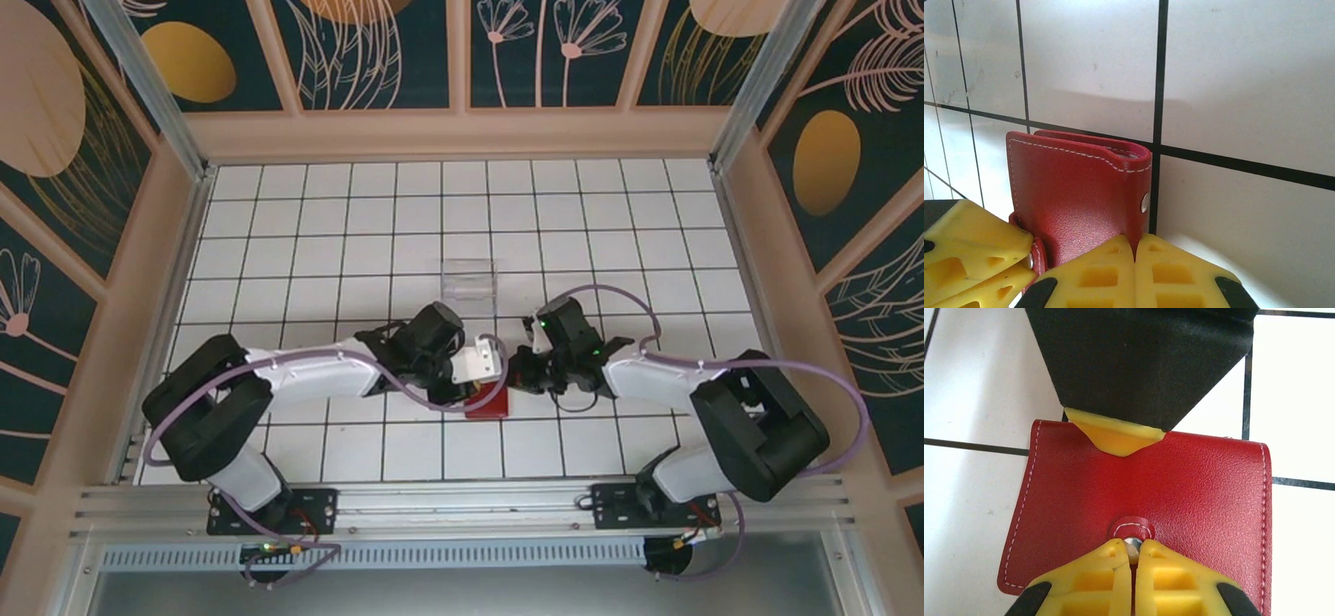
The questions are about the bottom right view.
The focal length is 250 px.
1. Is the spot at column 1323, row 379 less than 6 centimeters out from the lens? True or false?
false
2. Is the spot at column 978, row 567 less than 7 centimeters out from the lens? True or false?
false
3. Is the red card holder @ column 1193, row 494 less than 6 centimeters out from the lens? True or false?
false
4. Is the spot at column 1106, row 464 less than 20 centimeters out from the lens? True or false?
true
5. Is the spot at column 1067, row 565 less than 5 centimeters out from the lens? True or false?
false
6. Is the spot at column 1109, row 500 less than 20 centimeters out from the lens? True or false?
true
